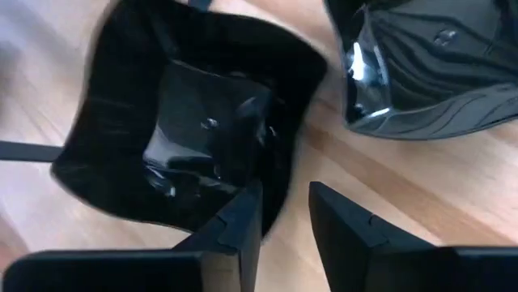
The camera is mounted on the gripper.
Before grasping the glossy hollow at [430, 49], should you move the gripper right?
yep

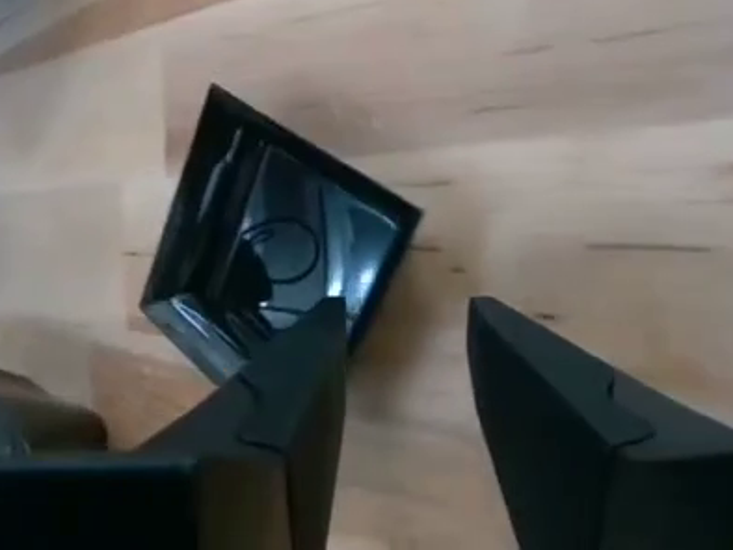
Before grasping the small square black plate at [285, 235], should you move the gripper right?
nope

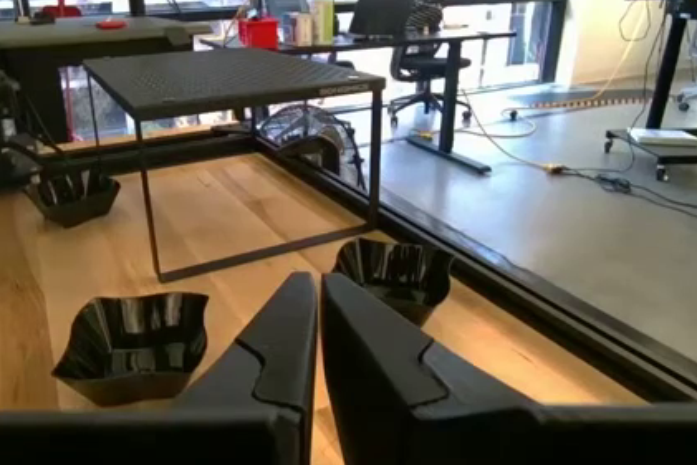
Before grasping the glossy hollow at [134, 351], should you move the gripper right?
nope

